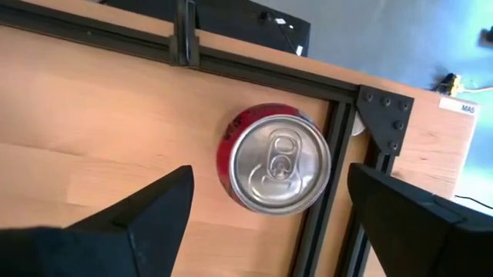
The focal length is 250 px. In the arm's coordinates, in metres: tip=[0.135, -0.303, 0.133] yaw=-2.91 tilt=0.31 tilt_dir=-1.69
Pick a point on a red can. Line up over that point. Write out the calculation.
Red can: at (278, 160)
Going straight down, the gripper lands at: (262, 172)
Offset right in the picture ≈ 0.008 m
Offset up in the picture ≈ 0.006 m
Picture right, in the arm's axes = (cos(yaw), sin(yaw)) = (cos(-2.91), sin(-2.91)) = (-0.973, -0.230)
Picture up, in the arm's axes = (-sin(yaw), cos(yaw)) = (0.230, -0.973)
Move = offset right * picture right + offset up * picture up = 0.008 * (-0.973, -0.230) + 0.006 * (0.230, -0.973) = (-0.006, -0.008) m
Goal = tip + move = (0.135, -0.303) + (-0.006, -0.008) = (0.129, -0.311) m
Length of the move = sqrt((-0.006)^2 + (-0.008)^2) = 0.010 m
Already lined up (within 0.02 m)? 0.010 < 0.02, so yes
